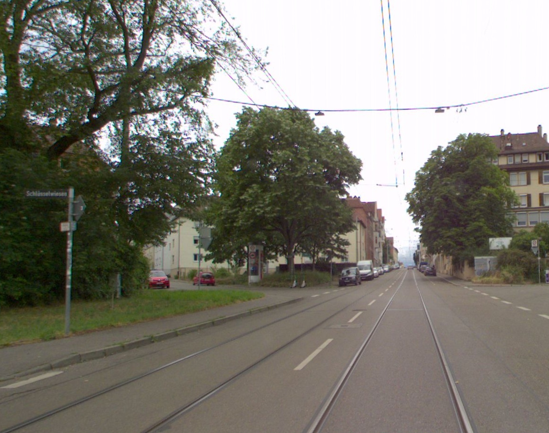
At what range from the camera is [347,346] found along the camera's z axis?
8612mm

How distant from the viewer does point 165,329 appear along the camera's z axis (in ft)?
39.5

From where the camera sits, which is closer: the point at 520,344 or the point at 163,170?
the point at 520,344

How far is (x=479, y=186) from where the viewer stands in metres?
49.6

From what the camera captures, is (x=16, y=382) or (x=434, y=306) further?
(x=434, y=306)

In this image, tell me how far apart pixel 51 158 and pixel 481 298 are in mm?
17919

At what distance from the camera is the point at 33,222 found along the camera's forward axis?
54.0 ft

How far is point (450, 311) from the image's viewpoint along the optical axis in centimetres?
1464

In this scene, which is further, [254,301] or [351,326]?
[254,301]

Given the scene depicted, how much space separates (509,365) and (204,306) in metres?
12.8

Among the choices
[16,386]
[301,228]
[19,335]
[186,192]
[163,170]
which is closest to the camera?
[16,386]

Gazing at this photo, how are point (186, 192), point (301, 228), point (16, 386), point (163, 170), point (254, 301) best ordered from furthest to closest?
1. point (301, 228)
2. point (254, 301)
3. point (186, 192)
4. point (163, 170)
5. point (16, 386)

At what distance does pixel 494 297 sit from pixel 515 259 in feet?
68.3

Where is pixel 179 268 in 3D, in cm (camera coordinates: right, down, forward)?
(-1418, 860, 8154)

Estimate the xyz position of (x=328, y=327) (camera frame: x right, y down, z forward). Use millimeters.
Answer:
(1452, 2846, 11842)

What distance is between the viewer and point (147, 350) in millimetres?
9867

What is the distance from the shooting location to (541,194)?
5806 cm

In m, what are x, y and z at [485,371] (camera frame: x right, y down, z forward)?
(3.00, 2.19, 5.89)

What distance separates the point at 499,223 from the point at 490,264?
48.2ft

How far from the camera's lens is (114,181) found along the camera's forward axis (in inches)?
664

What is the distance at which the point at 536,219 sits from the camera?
54.3 meters

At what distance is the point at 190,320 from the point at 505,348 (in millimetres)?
9144

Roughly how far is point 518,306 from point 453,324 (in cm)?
689
